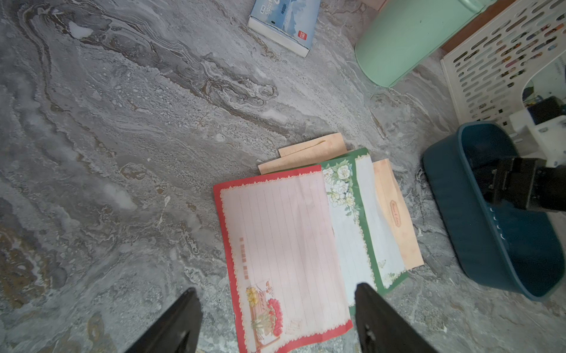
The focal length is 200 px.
Operator: To blur out the part of the dark teal storage box at pixel (498, 261) for privacy, which half of the image should I blur, left or right?
(a) right
(b) left
Robot: (a)
Operator: Moving the dark teal storage box at pixel (498, 261) the greatest distance sideways to touch a side border, which border, right or left, would it touch?
(a) left
(b) right
Robot: (a)
